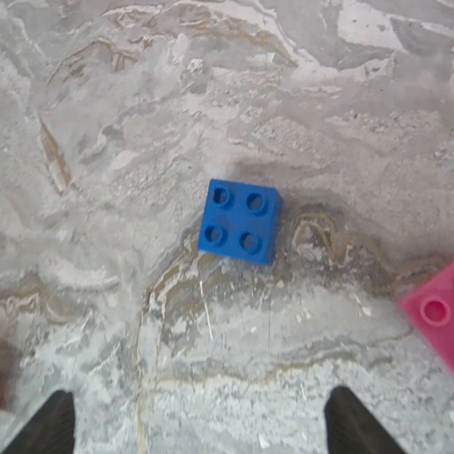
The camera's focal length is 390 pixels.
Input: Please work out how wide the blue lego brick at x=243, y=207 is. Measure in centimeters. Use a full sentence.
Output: The span of the blue lego brick at x=243, y=207 from edge to edge is 3.5 centimeters.
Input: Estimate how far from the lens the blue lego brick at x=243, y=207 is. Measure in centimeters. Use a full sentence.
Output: From where the picture was taken, the blue lego brick at x=243, y=207 is about 17.8 centimeters away.
